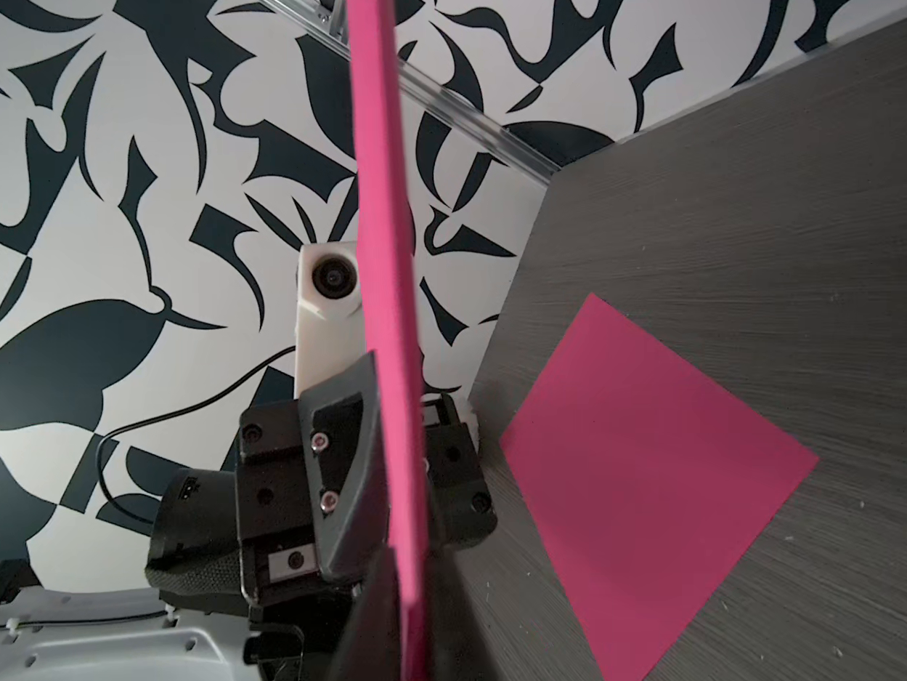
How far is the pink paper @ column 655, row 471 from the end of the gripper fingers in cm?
35.8 cm.
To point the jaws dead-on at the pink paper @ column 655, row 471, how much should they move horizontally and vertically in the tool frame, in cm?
Right by 18.1 cm, down by 20.7 cm.
